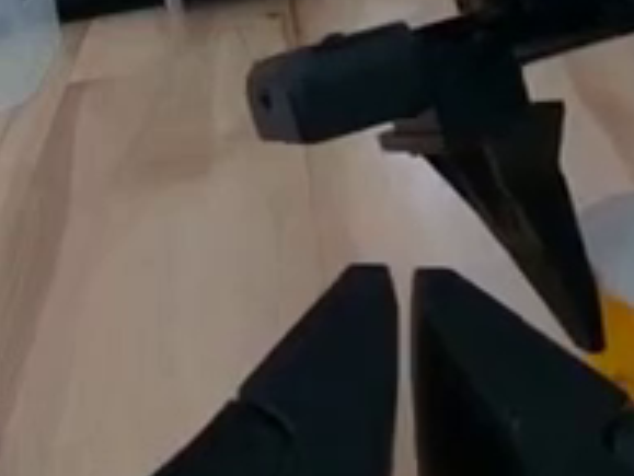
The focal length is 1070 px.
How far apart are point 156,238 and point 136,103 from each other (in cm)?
15.6

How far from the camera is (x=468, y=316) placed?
93 mm

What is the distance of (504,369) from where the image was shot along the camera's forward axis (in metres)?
0.082

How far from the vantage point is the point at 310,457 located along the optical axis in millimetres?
68

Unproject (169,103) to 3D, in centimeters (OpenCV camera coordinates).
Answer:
(-8.2, -7.5, 58.4)

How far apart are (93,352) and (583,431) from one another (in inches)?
13.39

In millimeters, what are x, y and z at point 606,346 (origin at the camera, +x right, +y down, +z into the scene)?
(78, 29, 289)

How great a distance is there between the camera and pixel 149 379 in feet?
1.235

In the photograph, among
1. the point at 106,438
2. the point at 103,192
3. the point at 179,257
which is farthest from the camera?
the point at 103,192

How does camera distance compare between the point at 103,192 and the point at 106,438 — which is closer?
the point at 106,438

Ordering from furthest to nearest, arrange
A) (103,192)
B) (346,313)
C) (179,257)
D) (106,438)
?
1. (103,192)
2. (179,257)
3. (106,438)
4. (346,313)

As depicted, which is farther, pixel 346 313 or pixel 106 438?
pixel 106 438

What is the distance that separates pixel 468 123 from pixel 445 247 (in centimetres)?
16.7

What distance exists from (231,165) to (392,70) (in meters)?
0.268

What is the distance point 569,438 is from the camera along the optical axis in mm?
71

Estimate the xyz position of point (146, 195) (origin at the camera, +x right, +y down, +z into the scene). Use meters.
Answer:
(-0.080, -0.021, 0.496)

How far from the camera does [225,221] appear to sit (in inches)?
18.25

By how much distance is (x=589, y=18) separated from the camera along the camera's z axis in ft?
0.862

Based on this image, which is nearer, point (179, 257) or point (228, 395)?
point (228, 395)

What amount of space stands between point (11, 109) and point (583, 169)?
0.335 m

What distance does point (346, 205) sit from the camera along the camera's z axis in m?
0.458

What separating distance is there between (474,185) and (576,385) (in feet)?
0.675

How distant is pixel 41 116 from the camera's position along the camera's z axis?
1.953ft
